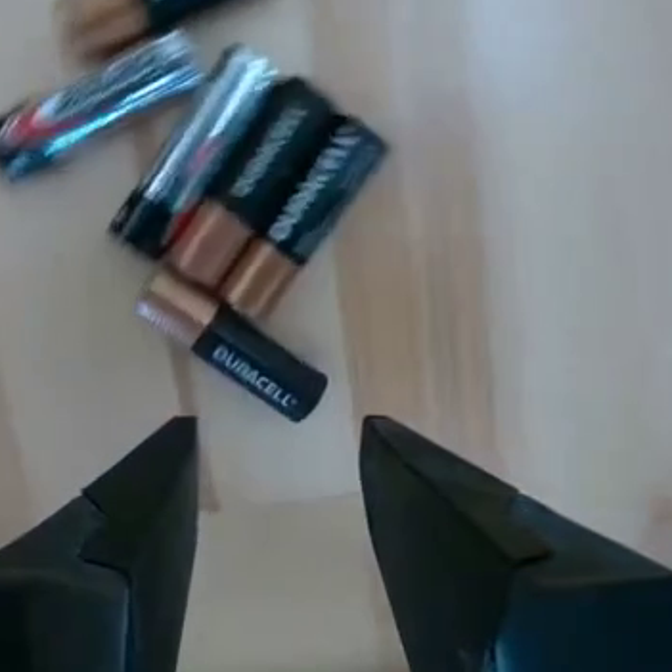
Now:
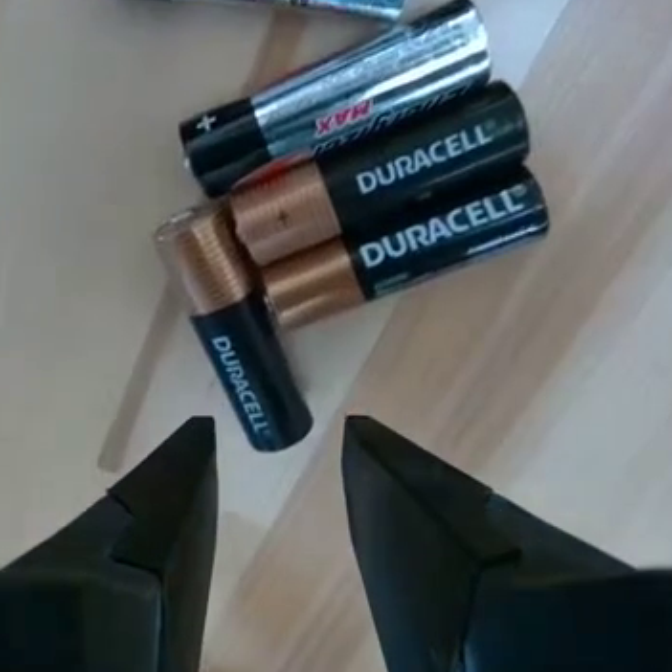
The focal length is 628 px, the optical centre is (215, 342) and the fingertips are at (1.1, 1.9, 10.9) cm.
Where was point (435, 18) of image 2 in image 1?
[221, 67]
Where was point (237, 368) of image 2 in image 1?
[242, 365]
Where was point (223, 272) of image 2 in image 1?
[192, 306]
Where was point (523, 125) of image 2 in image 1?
[318, 89]
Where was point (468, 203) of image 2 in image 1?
[316, 159]
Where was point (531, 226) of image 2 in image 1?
[370, 147]
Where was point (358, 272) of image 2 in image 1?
[283, 250]
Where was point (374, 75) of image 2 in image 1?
[207, 120]
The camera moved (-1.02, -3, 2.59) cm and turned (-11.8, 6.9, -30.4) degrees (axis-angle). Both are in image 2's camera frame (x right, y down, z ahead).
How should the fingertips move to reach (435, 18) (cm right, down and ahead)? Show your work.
Match in image 1: (221, 67)
Lens distortion: small
Without the rotation = (221, 67) rotated by (11.8, -6.9, 30.4) degrees = (335, -69)
Parallax in x = 335 - 435 = -100 px
Pixels from centre = 335 - 215 = 120 px
Depth = (focal length * move right - pixels from centre * move ahead) / parallax = (628 * (-1.02) - 120 * 2.59) / (-100) = (-640.56 - 310.8) / (-100) = -951.36 / (-100) = 9.5 cm
Right of the camera = (x - centre x) * depth / focal length = (435 - 215) * 9.5 / 628 = 3.3 cm
Down from the camera = (y - centre y) * depth / focal length = (18 - 342) * 9.5 / 628 = -4.9 cm
Offset = (right, down, depth) - fingertips = (3.3, -4.9, 9.5) - (1.1, 1.9, 10.9) = (2.2, -6.8, -1.4) cm
Is that point where the fingertips would close? no
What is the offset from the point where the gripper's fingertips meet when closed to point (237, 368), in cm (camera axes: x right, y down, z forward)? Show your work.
Match in image 1: (242, 365)
Lens distortion: small
Without the rotation = (242, 365) rotated by (11.8, -6.9, 30.4) degrees = (188, 231)
Parallax in y = 231 - 368 = -137 px
Pixels from centre = 231 - 342 = -111 px
Depth = (focal length * move down - pixels from centre * move ahead) / parallax = (628 * (-3) - (-111) * 2.59) / (-137) = (-1884 - (-287.49)) / (-137) = -1596.51 / (-137) = 11.7 cm
Right of the camera = (x - centre x) * depth / focal length = (237 - 215) * 11.7 / 628 = 0.4 cm
Down from the camera = (y - centre y) * depth / focal length = (368 - 342) * 11.7 / 628 = 0.5 cm
Offset = (right, down, depth) - fingertips = (0.4, 0.5, 11.7) - (1.1, 1.9, 10.9) = (-0.7, -1.4, 0.8) cm
Is that point where the fingertips would close? maybe
